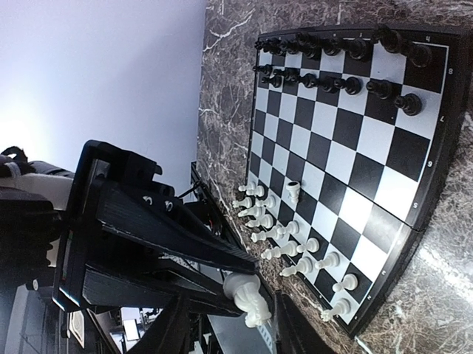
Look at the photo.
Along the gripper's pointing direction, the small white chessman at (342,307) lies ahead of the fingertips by 7.1 cm.
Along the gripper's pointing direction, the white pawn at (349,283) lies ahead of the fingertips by 7.7 cm.
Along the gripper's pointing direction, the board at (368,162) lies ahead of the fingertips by 11.0 cm.
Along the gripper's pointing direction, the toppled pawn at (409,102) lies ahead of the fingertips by 8.1 cm.
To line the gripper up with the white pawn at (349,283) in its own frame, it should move 10.8 cm right and 8.6 cm down.
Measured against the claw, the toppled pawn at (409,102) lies right.
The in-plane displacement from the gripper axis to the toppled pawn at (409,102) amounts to 11.9 cm right and 7.4 cm up.
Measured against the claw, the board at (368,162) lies right.
